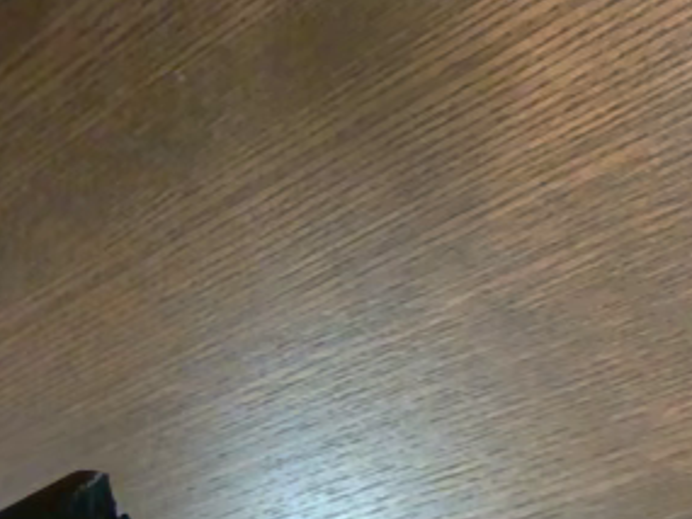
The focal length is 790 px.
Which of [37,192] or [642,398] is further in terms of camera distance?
[37,192]

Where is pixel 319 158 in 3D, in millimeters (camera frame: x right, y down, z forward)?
(-5, -23, 185)

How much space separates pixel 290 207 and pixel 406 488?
0.084 meters

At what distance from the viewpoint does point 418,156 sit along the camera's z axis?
0.176m

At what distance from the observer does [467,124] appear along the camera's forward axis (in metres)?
0.169

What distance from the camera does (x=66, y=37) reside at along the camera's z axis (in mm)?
196

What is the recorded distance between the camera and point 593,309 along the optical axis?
6.91 inches

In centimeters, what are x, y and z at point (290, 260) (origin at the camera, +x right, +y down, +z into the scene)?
(-1.3, 0.0, 20.0)

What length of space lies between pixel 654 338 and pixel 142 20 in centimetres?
13.8

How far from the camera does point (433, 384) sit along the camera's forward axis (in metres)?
0.200

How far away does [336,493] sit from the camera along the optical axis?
8.94 inches

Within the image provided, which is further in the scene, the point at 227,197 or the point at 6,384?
the point at 6,384

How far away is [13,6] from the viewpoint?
197 millimetres

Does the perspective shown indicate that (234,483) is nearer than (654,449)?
No

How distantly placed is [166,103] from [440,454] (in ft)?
0.366

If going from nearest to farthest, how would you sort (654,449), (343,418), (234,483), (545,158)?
1. (545,158)
2. (654,449)
3. (343,418)
4. (234,483)

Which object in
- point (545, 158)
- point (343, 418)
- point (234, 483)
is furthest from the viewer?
point (234, 483)

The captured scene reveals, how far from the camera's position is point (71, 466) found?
0.259 meters

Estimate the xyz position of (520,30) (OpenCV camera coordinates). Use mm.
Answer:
(36, -47, 156)

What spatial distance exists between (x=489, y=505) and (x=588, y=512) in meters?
0.027

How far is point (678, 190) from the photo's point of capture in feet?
0.516

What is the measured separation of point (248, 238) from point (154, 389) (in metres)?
0.060

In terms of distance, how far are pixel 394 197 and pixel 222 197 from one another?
0.044m
